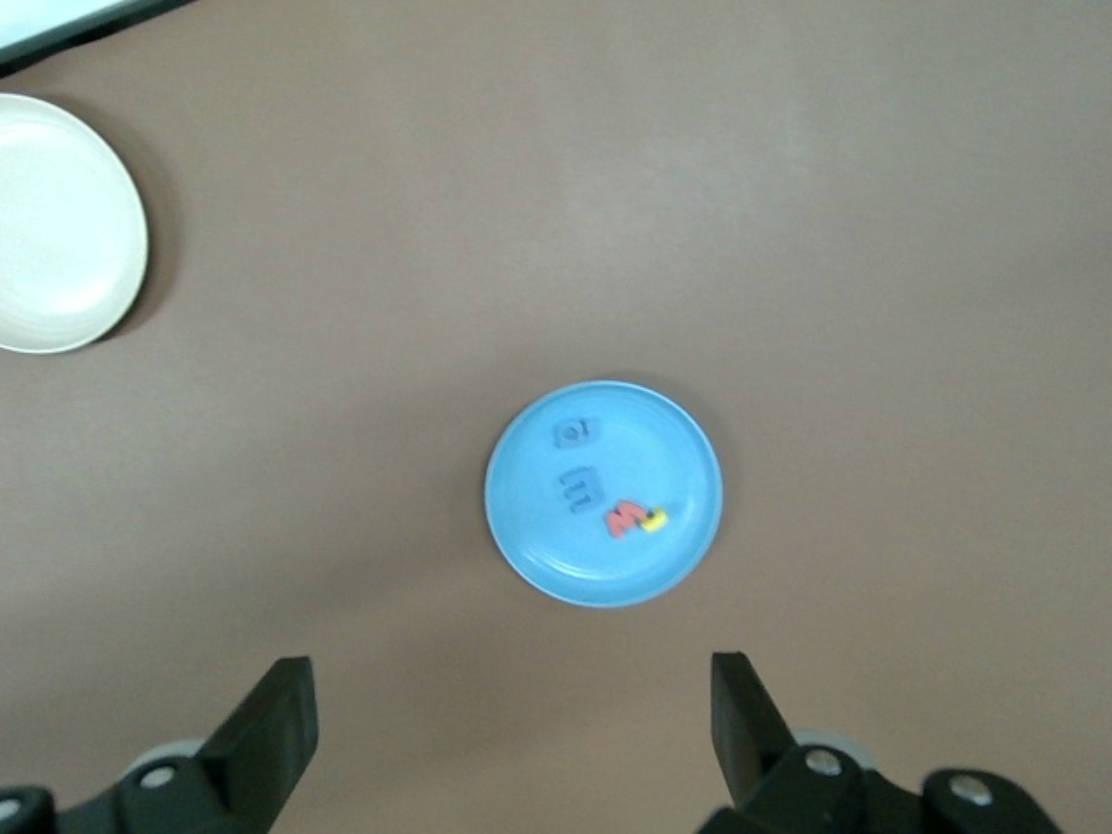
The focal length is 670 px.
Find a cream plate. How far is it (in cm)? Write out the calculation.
Location: (72, 209)
Edges: (73, 117), (73, 348)
Size in the image = 348 - 117 = 231 px
Real size ≈ 18.1 cm
Distance = focal length · real size / size in the image = 670 · 18.1 / 231 = 52.5 cm
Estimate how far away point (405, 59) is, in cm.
52.5
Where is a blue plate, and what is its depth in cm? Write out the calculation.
Location: (603, 476)
Edges: (485, 493), (721, 493)
Size in the image = 721 - 485 = 236 px
Real size ≈ 19.9 cm
Distance = focal length · real size / size in the image = 670 · 19.9 / 236 = 56.5 cm
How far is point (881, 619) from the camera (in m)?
0.609
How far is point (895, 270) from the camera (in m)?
0.551
